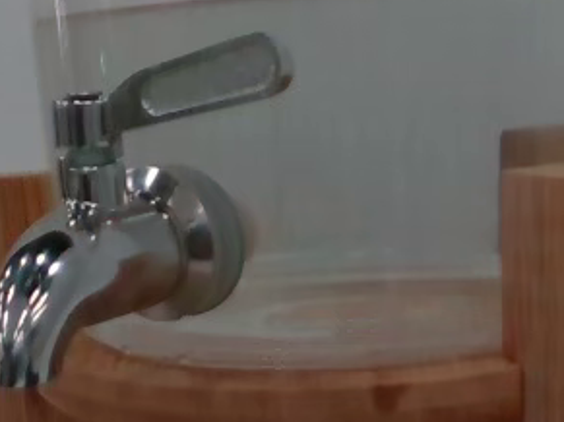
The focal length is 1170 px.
[request] Find out if the faucet seen at (103, 246) is farther than 130 mm from the camera
[reply] yes
[request] How far away does the spot at pixel (130, 341) sit from the point where this was shot? Use a full sentence.
[reply] From the viewpoint of this photo, the spot at pixel (130, 341) is 261 mm away.
[request] What's the distance between the spot at pixel (316, 285) and the faucet seen at (103, 246)? Use a full sentence.
[reply] Between the spot at pixel (316, 285) and the faucet seen at (103, 246), the distance is 50 mm.
[request] Along the viewing direction, how far away is the spot at pixel (171, 370)? Use a full sentence.
[reply] Looking through the camera, the spot at pixel (171, 370) is about 251 mm away.
[request] Where along the depth axis is the spot at pixel (563, 24), counting from the camera? Use a full sentence.
[reply] Judging by eye, the spot at pixel (563, 24) is 257 mm from the camera.
[request] Report the point-to-point distance between the spot at pixel (130, 341) and the spot at pixel (179, 177). Use a full sentence.
[reply] The actual distance between the spot at pixel (130, 341) and the spot at pixel (179, 177) is close to 42 mm.
